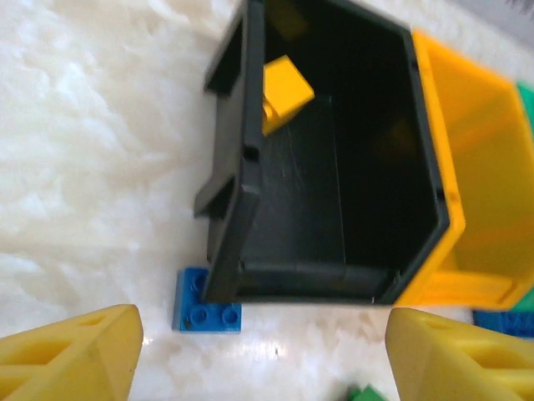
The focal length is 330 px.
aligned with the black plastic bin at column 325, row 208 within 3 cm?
no

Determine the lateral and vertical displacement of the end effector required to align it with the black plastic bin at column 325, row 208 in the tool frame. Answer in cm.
Go 4.5 cm to the right and 3.7 cm down.

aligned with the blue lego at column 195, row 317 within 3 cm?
no

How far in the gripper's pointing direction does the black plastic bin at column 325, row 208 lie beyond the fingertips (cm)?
14.5 cm from the fingertips.

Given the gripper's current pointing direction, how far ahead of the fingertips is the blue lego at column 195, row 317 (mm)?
51 mm in the pointing direction.

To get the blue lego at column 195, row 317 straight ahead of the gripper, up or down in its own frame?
To aim directly at the blue lego at column 195, row 317, the end effector must shift, in its own frame, down.

